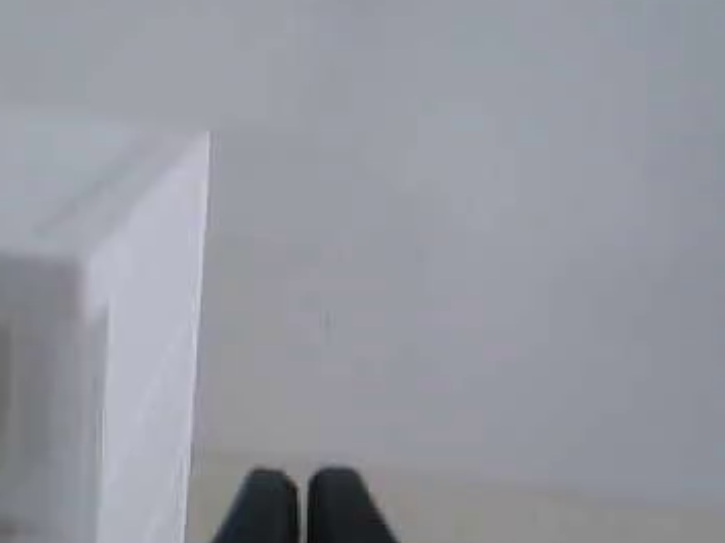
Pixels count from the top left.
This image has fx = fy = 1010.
Give me the range from the camera to pixel <379, 166>. Answer in mm. Tell me briefly. Answer: It's 630 mm away.
Give me the range from the camera to pixel <715, 166>. Answer in mm. Tell me briefly. Answer: It's 613 mm away.
Give me the range from the camera to pixel <234, 478>. Answer in mm. Tell me briefly. Answer: It's 628 mm away.
Give me the range from the camera to pixel <246, 541>. Answer in mm. Tell me briefly. Answer: It's 96 mm away.
Give me the range from the camera to pixel <422, 220>. Answer in mm. Tell me briefly. Answer: It's 636 mm away.
